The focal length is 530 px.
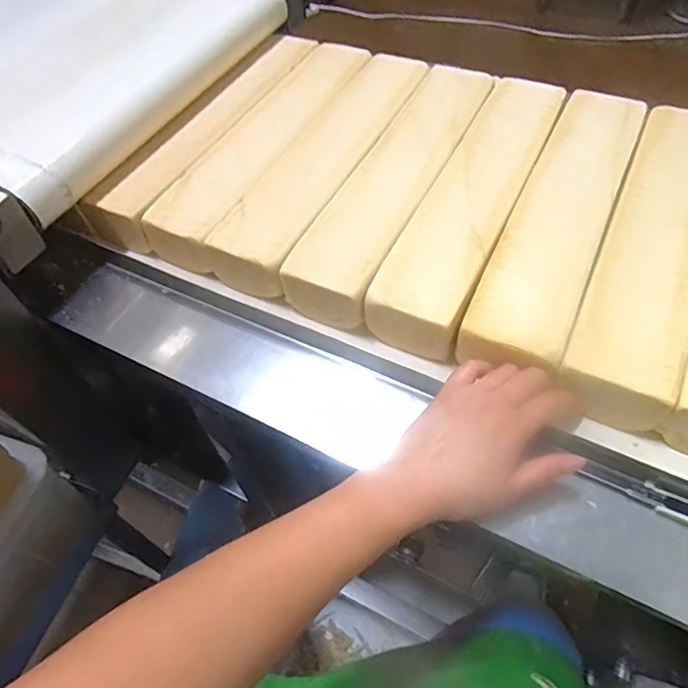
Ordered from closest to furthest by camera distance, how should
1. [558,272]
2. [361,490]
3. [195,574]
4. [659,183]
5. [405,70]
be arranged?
[195,574], [361,490], [558,272], [659,183], [405,70]

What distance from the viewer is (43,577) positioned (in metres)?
0.555

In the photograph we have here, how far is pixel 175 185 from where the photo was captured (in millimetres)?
517

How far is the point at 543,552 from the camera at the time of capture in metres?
0.347

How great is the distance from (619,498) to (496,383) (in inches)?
4.42

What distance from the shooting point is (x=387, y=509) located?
32.7 centimetres

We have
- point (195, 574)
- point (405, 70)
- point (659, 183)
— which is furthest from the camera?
point (405, 70)

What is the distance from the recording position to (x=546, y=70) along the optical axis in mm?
2288

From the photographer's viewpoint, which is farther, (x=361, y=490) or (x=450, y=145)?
(x=450, y=145)

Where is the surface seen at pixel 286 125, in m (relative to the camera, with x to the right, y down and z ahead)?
(-0.062, -0.235, 0.572)

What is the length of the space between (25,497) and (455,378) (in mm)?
429

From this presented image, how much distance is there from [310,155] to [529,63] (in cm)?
221.0

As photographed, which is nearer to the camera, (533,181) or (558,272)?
(558,272)

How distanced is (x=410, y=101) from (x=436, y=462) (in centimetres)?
41.6

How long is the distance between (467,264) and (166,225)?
27.3 cm

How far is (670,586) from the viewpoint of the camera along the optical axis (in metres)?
0.333

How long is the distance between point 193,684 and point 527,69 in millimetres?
2624

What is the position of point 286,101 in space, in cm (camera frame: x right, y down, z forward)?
(-6.5, -27.7, 60.6)

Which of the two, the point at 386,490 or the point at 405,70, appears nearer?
the point at 386,490

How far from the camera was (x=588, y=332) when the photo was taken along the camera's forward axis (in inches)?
15.36

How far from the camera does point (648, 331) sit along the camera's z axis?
0.386 metres

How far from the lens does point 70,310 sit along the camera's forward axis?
48.9 cm

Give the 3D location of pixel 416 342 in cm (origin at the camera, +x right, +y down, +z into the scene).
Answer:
(6.0, -0.1, 43.9)
